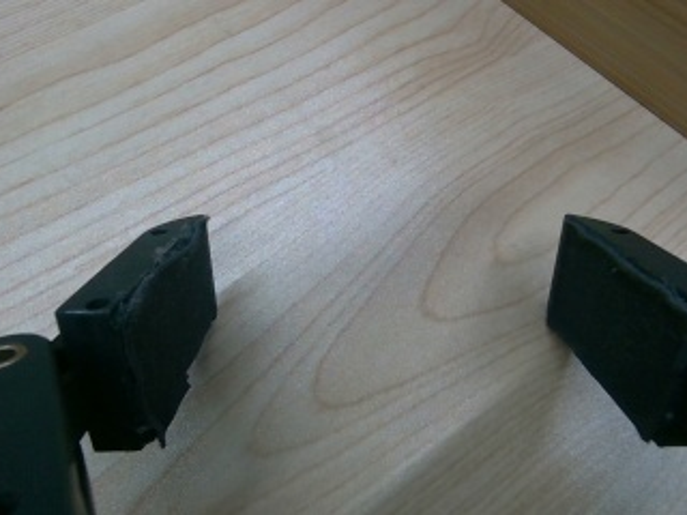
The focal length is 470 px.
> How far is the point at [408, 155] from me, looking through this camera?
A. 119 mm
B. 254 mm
A. 119 mm
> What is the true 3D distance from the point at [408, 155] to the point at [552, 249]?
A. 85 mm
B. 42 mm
B. 42 mm
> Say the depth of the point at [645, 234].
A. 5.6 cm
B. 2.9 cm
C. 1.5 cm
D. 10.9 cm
D. 10.9 cm
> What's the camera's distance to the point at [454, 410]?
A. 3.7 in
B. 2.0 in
A. 3.7 in
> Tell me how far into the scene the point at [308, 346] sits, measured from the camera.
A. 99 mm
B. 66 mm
A. 99 mm
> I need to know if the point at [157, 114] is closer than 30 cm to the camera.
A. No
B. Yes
B. Yes
